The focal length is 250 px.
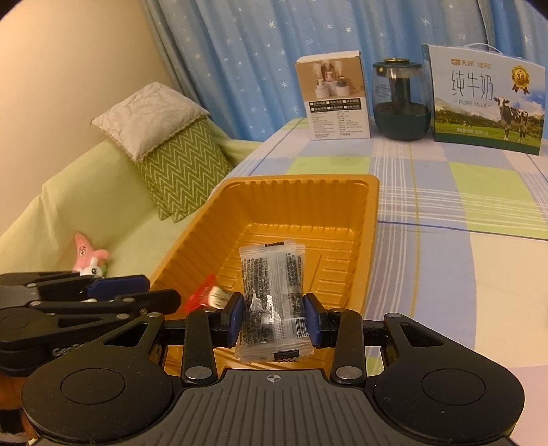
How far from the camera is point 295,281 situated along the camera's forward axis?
0.474ft

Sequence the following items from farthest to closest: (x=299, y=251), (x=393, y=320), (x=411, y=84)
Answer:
(x=411, y=84)
(x=299, y=251)
(x=393, y=320)

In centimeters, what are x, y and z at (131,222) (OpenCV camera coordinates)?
(-70.7, -7.4, 114.2)

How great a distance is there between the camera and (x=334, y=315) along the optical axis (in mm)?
98

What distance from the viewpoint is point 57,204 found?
0.844 m

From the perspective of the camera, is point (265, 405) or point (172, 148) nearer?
point (265, 405)

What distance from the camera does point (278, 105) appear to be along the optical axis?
1065mm

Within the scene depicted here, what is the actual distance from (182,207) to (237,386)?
1137mm

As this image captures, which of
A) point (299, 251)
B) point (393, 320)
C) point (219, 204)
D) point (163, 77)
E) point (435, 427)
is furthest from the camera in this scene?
point (163, 77)

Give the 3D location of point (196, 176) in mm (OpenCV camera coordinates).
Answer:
(-345, -272, 1100)

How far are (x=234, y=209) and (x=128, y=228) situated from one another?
102.7 centimetres

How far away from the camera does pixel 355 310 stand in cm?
17.0

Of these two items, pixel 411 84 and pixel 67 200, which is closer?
pixel 411 84

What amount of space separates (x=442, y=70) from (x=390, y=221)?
331 millimetres

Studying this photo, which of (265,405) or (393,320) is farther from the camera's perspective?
(393,320)

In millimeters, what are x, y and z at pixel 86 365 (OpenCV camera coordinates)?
(-50, 35, 49)

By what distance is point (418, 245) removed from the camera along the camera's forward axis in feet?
0.880

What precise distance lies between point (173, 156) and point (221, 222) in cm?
85.8

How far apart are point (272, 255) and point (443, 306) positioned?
7.25 inches

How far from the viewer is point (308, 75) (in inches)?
17.49

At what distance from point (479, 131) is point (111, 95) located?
5.114 feet

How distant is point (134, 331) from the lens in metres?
0.077

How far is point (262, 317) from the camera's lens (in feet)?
0.432
